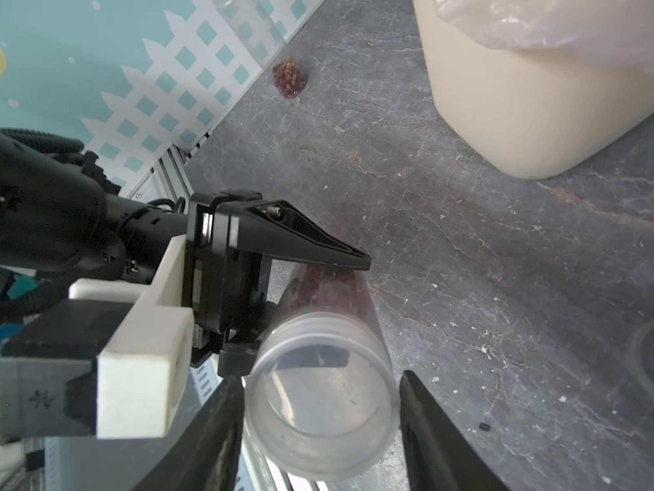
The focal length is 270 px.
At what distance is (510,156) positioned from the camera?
0.870 feet

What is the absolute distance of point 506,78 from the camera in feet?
0.61

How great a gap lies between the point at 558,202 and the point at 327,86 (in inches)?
14.28

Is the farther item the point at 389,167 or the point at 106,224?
the point at 389,167

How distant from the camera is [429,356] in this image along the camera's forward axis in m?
0.29

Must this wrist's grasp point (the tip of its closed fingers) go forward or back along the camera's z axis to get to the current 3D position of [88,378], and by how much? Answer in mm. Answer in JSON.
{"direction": "back", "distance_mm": 17}

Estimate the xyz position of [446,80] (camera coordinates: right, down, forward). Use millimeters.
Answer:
(115, -148, 261)

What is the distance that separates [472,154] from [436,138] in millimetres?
49

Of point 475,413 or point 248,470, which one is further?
point 248,470

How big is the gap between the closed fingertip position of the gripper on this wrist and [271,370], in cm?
2.0

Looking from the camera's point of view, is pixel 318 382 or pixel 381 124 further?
pixel 381 124

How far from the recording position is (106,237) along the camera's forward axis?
16.2 centimetres

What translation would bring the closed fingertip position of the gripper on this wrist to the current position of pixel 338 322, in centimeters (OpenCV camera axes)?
(0.5, -2.2, 0.3)

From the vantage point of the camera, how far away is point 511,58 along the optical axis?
0.556 feet

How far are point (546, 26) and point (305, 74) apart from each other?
456 millimetres

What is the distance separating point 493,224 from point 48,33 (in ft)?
2.23

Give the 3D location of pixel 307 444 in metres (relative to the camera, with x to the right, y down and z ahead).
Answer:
(-0.007, 0.064, 0.097)

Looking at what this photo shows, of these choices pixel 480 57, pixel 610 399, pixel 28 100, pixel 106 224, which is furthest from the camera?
pixel 28 100

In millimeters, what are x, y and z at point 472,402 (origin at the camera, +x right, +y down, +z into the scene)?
(139, 139, 269)

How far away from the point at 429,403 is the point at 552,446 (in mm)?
255

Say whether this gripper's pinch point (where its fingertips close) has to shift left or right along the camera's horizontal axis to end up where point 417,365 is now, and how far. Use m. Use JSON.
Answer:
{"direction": "right", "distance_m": 0.096}

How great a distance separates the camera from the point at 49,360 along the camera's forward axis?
76mm

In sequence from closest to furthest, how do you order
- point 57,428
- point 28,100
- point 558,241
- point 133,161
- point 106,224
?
point 57,428 < point 106,224 < point 558,241 < point 28,100 < point 133,161

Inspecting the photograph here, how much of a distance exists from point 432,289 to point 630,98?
206 millimetres

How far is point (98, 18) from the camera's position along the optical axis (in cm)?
42.5

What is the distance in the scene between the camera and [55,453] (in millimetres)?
508

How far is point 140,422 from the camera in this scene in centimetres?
8.6
